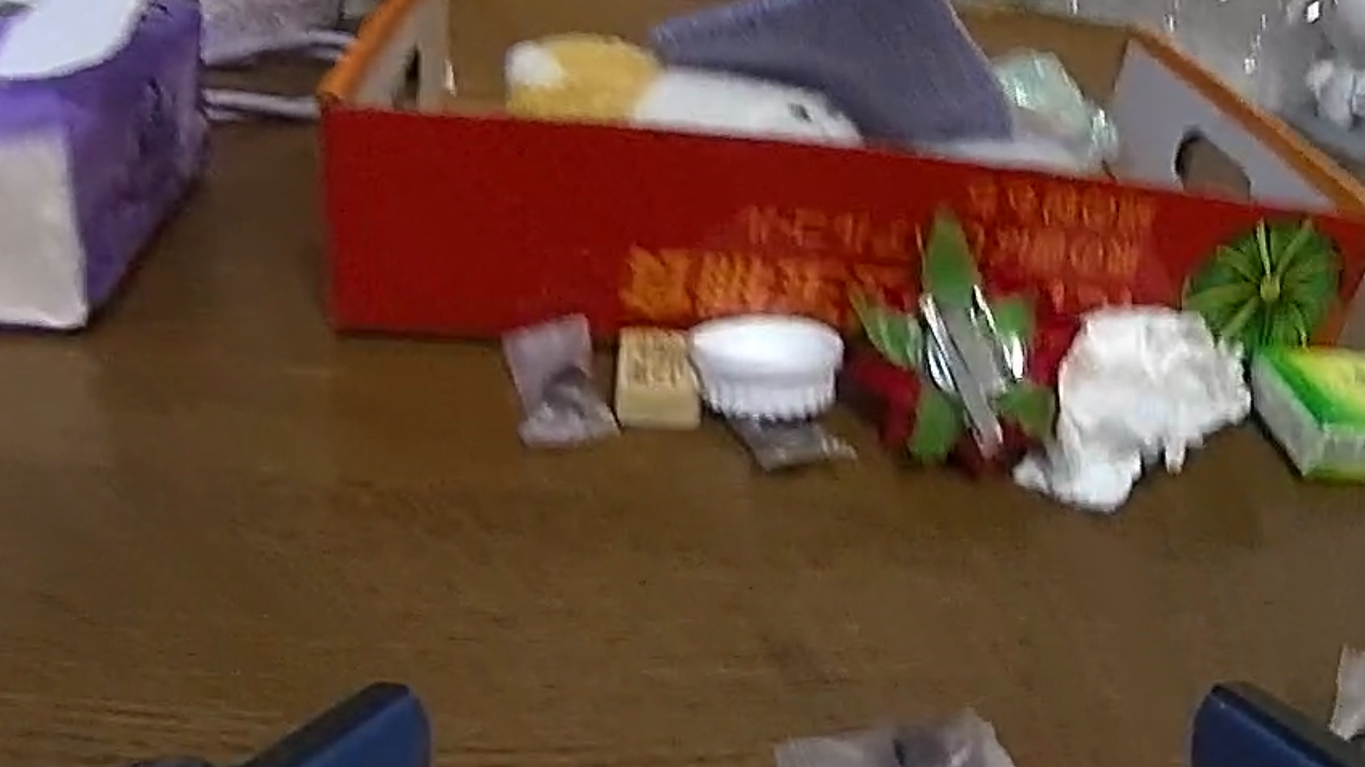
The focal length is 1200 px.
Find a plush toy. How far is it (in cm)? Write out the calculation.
Pixel: (592, 74)
Edges: (506, 71), (828, 101)
Apparent size = √((828 - 506)² + (101 - 71)²) = 323 px
Physical size ≈ 10.6 cm
Distance = focal length × physical size / apparent size = 1200 × 10.6 / 323 = 39.4 cm
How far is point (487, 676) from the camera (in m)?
0.23
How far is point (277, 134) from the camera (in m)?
0.47
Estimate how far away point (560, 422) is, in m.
0.31
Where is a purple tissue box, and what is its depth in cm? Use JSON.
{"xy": [18, 171], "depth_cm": 28.3}
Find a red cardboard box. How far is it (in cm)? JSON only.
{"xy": [536, 227], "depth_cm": 32.4}
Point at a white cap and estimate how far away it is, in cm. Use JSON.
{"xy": [762, 367], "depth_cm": 31.9}
